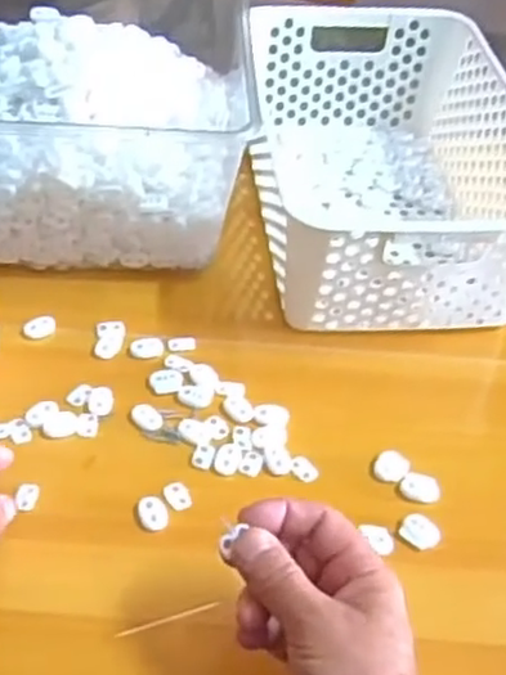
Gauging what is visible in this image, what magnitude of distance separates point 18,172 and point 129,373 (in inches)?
6.22

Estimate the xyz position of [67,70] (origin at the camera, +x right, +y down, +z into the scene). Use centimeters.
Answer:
(-13.3, -19.1, 61.3)

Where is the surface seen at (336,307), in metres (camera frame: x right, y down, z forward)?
(0.059, -0.020, 0.606)

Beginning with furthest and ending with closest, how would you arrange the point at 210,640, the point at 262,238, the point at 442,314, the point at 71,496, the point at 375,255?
the point at 262,238
the point at 442,314
the point at 375,255
the point at 71,496
the point at 210,640

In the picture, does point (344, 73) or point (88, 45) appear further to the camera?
point (344, 73)

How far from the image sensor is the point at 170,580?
0.478m

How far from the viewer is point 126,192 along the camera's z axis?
58.9 centimetres

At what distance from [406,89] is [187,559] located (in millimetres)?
511

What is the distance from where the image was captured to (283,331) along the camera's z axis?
0.646 metres

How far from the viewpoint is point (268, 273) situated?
677 mm

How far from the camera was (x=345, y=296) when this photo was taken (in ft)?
1.957

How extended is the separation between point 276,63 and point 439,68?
14.9 cm

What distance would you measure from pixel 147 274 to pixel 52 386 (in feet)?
0.440

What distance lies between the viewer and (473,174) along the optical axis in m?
0.763

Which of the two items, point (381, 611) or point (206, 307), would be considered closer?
point (381, 611)

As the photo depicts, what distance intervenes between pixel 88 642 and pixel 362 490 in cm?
19.5

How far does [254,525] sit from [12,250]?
32.3 centimetres

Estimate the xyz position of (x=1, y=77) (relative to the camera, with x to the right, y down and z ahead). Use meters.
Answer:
(-0.182, -0.187, 0.615)

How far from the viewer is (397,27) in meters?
0.775

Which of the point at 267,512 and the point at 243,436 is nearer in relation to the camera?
the point at 267,512

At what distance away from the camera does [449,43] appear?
0.778m

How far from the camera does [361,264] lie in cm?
57.1

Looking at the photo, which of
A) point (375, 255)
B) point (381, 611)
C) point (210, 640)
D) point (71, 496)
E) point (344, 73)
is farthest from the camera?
point (344, 73)
